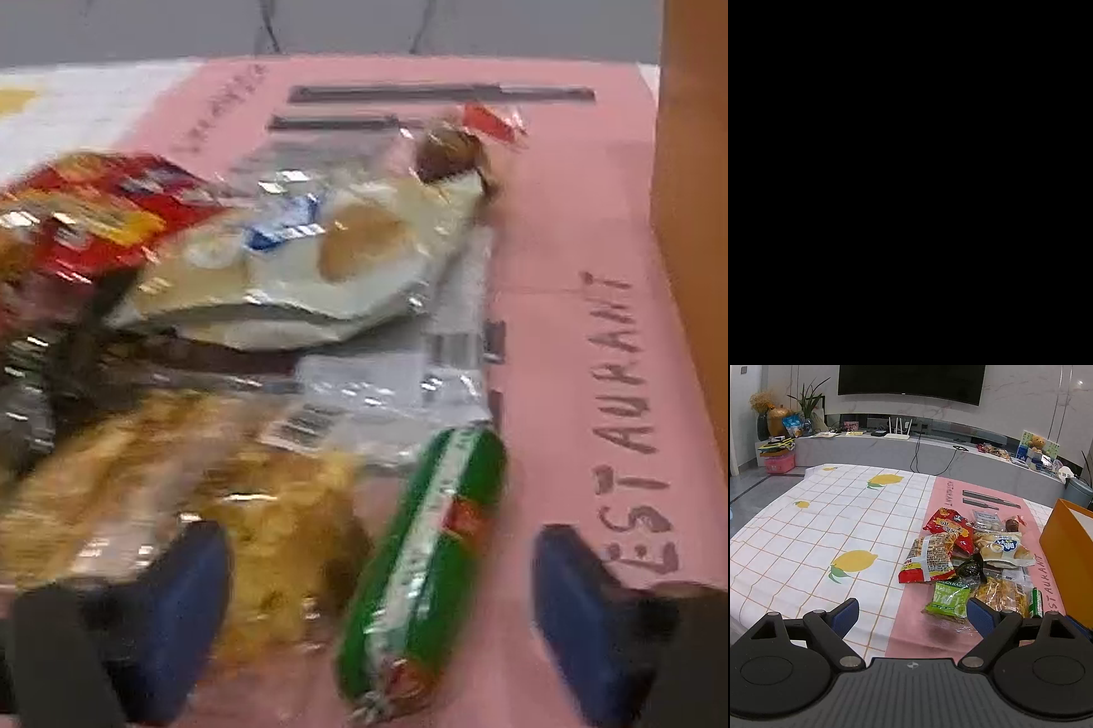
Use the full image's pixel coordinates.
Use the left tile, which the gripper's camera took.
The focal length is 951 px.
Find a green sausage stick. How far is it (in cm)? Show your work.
Position in the image: (428, 562)
Opposite edges: (374, 553), (473, 591)
Size in the image = √((473 - 374)² + (591 - 553)²) = 106 px
Physical size ≈ 2.2 cm
Distance = focal length × physical size / size in the image = 951 × 2.2 / 106 = 19.7 cm
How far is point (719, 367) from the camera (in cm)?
25.5
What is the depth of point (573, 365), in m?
0.288
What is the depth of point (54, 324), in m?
0.252
